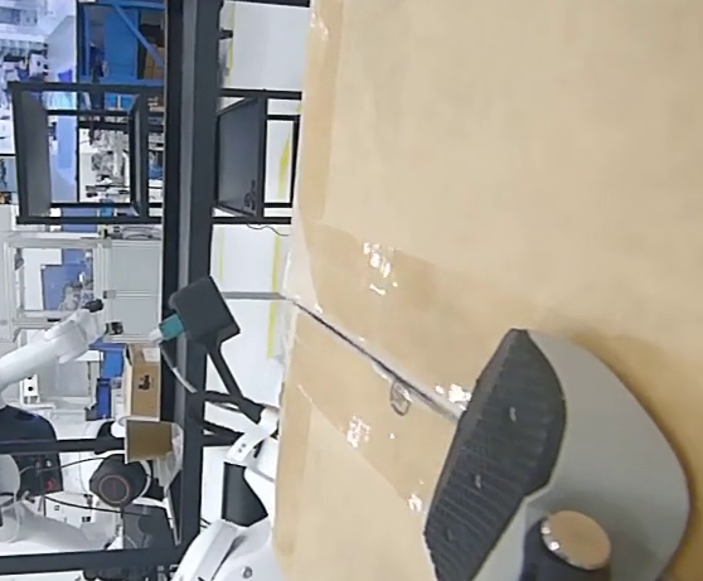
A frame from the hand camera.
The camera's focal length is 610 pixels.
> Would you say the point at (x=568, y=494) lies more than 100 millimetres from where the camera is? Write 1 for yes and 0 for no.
0
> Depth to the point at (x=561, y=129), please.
121 millimetres
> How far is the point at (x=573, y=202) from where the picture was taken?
118 millimetres
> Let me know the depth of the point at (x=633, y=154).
107 millimetres
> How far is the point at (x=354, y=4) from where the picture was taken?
193 millimetres
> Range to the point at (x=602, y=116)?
113 millimetres
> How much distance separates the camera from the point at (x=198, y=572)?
338 millimetres
